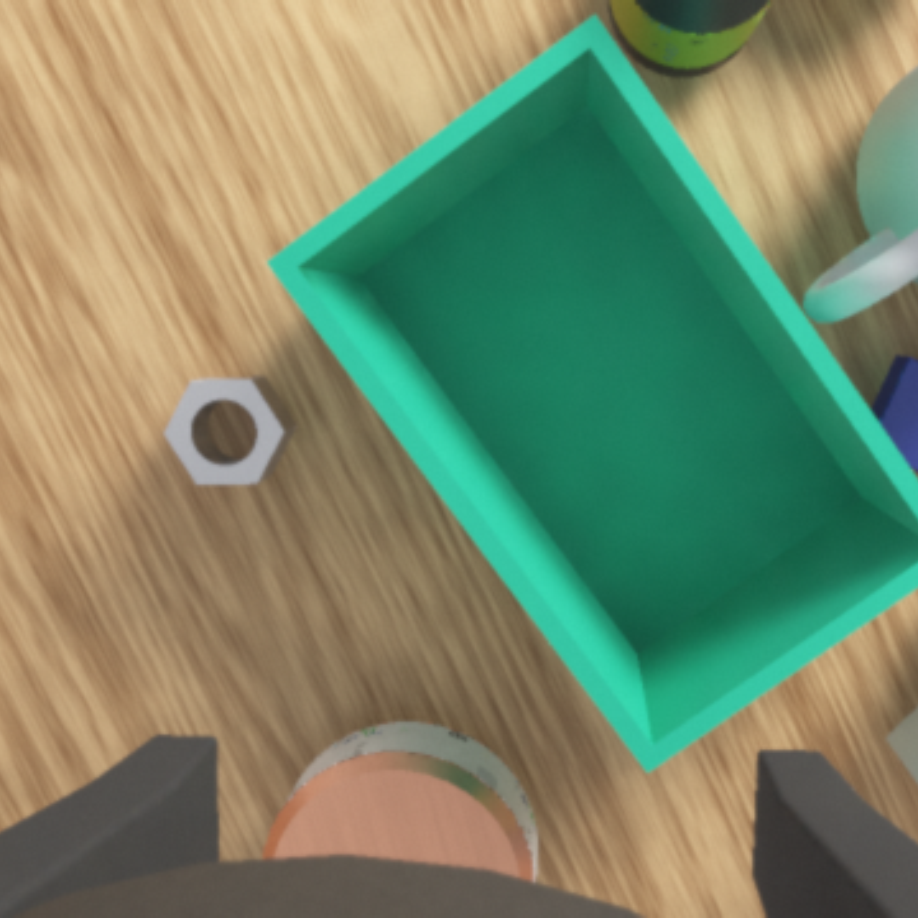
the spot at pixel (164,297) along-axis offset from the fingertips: 8.8 inches
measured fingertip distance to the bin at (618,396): 8.9 inches
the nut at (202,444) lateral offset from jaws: left 4.1 inches
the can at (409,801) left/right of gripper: left
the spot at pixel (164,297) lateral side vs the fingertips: left
